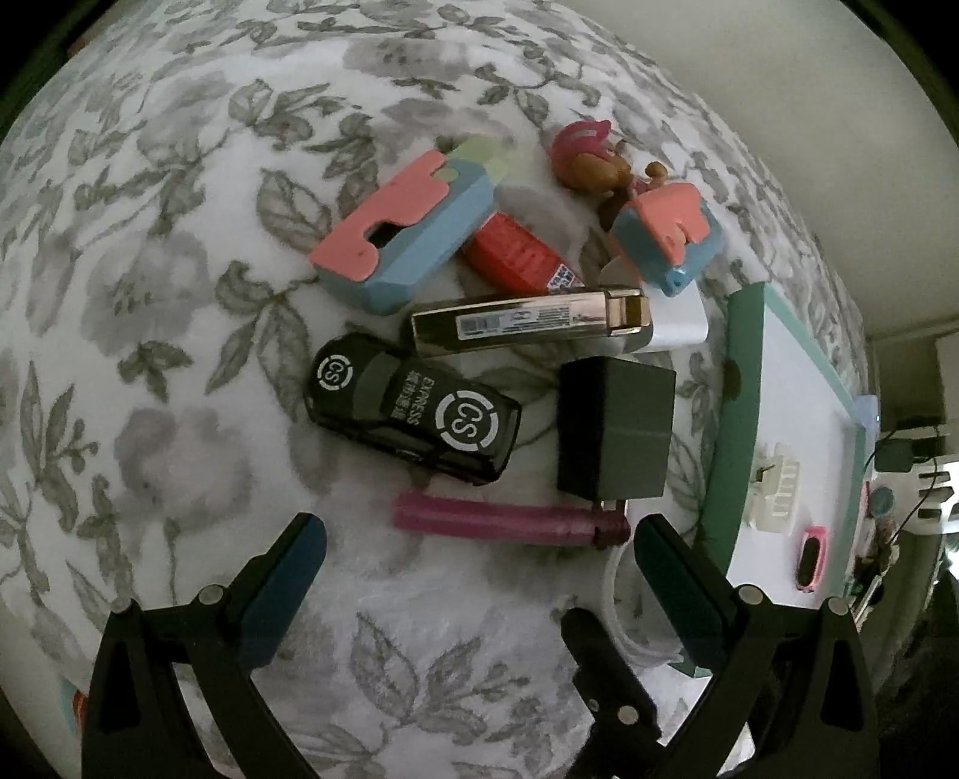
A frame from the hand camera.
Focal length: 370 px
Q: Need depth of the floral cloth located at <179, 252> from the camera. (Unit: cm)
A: Roughly 10.3 cm
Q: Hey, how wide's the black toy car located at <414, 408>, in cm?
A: Roughly 3.1 cm
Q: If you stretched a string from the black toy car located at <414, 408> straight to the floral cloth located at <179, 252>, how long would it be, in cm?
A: Roughly 12.2 cm
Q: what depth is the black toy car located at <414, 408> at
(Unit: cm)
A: Roughly 10.3 cm
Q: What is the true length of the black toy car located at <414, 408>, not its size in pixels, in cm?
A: Roughly 6.9 cm
